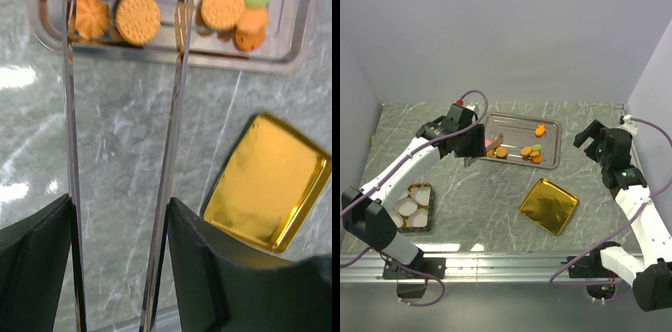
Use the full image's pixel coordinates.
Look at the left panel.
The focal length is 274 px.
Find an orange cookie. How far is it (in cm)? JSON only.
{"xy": [137, 18], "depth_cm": 27.9}
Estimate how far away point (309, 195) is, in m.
0.43
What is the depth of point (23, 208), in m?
0.32
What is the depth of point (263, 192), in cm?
41.0
